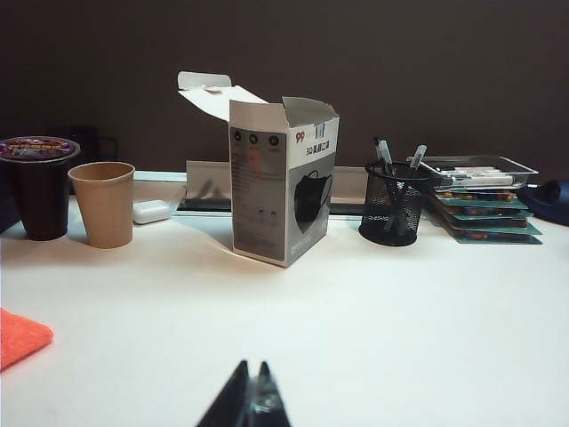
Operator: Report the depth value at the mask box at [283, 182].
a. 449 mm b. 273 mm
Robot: a
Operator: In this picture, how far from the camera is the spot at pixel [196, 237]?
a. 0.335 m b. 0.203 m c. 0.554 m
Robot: c
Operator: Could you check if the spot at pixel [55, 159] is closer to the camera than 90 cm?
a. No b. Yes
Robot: b
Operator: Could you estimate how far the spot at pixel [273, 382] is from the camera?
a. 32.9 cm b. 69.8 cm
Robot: a
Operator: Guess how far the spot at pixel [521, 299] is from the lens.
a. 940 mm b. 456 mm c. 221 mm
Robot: b
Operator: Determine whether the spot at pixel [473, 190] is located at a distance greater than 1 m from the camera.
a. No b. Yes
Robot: a
